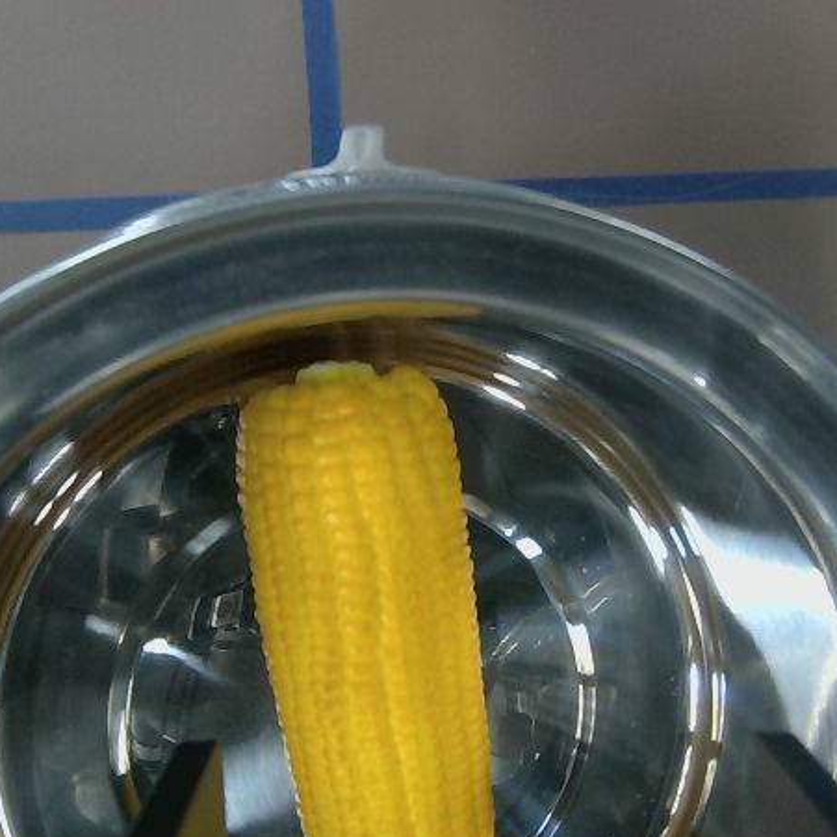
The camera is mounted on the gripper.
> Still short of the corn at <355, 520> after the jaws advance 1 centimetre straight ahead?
yes
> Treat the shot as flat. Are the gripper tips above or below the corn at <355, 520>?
below
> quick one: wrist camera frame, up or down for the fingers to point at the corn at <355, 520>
up
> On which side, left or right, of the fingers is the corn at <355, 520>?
left
